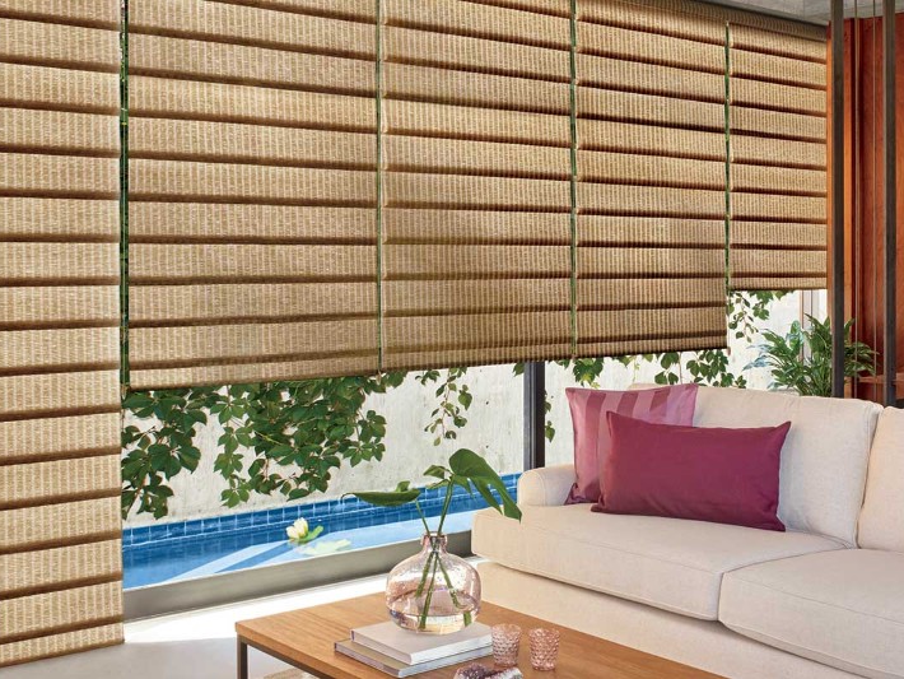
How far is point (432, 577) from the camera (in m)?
2.771
